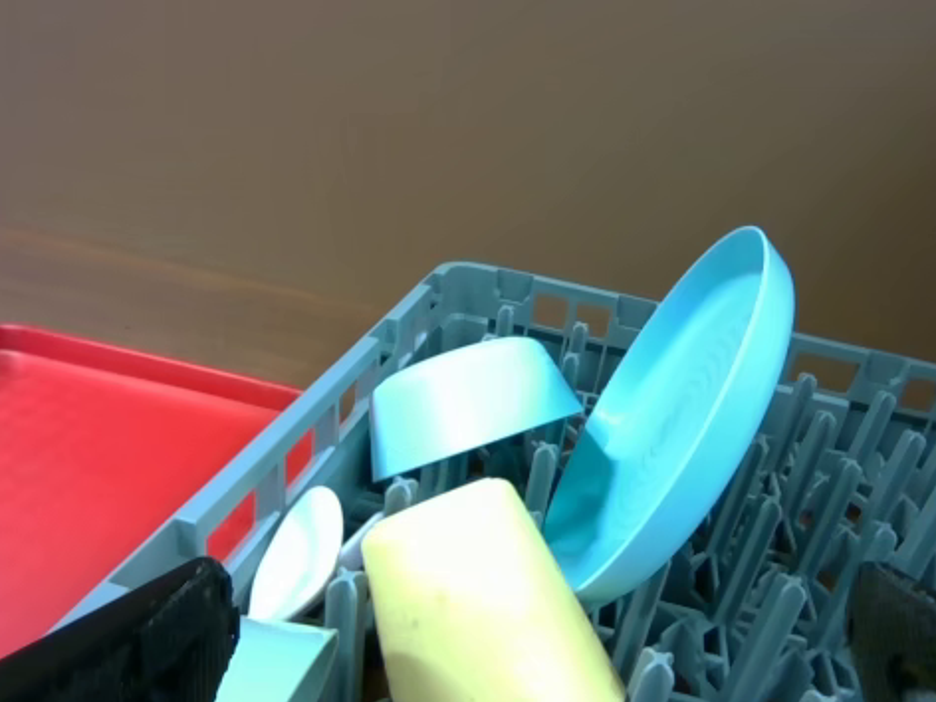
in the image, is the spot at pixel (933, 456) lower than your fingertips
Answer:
No.
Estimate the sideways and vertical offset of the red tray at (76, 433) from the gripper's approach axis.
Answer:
282 mm left / 132 mm down.
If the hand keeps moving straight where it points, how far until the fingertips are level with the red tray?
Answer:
About 257 mm.
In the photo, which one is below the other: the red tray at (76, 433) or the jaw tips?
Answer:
The jaw tips.
